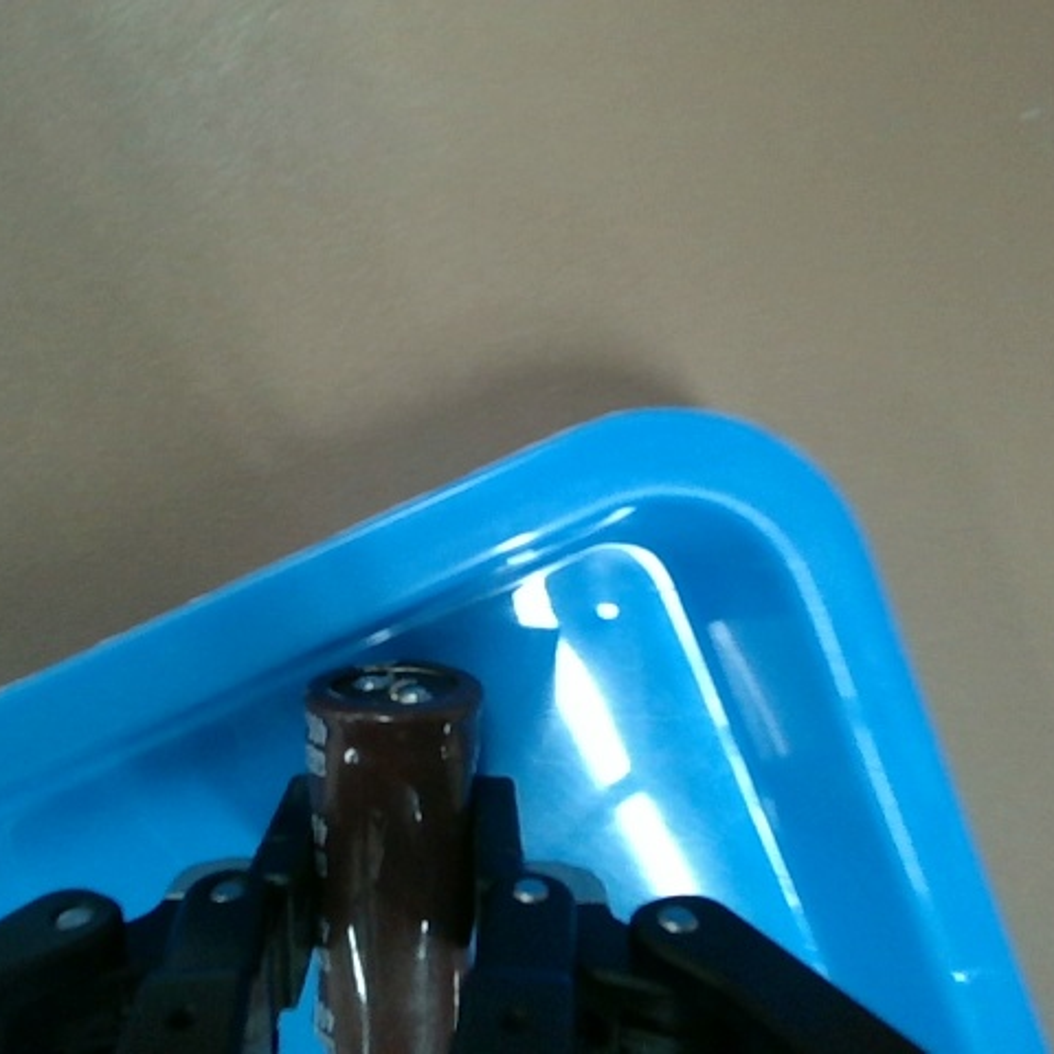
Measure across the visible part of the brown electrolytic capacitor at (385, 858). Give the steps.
Physical span ≈ 2.4 cm
Edge pixels: (317, 858), (468, 858)
Apparent span = 468 − 317 = 151 px
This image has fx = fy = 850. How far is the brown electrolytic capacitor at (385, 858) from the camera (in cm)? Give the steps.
Depth = focal length × physical span ÷ apparent span = 850 × 2.4 ÷ 151 = 13.5 cm
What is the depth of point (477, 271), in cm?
15.3
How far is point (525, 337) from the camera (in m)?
0.155
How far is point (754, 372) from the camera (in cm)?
16.0
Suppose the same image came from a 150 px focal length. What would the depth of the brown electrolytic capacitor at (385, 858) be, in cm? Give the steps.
Depth = focal length × physical span ÷ apparent span = 150 × 2.4 ÷ 151 = 2.4 cm
